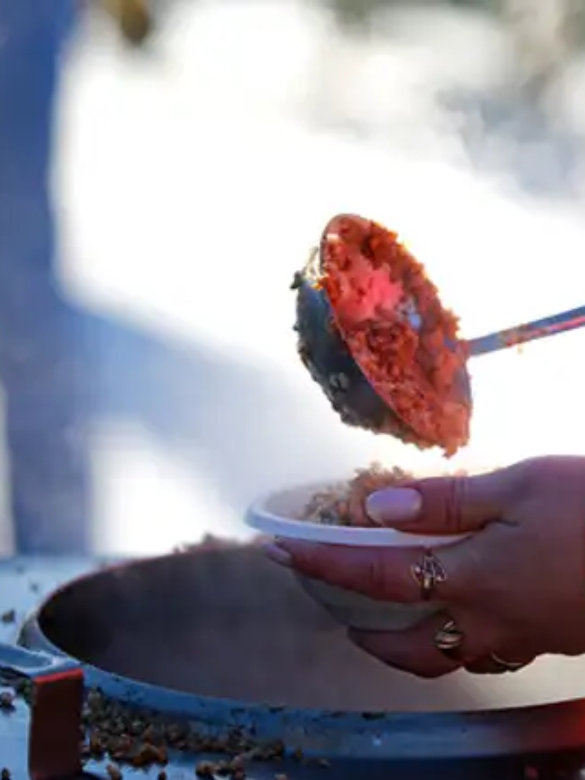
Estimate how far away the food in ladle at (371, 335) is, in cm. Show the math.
Edge pixels: (322, 230), (463, 447)
Actual size ≈ 11.4 cm
Apparent size = √((463 − 322)² + (447 − 230)²) = 259 px
Focal length ≈ 5540 px
Depth = focal length × actual size ÷ apparent size = 5540 × 11.4 ÷ 259 = 243.8 cm
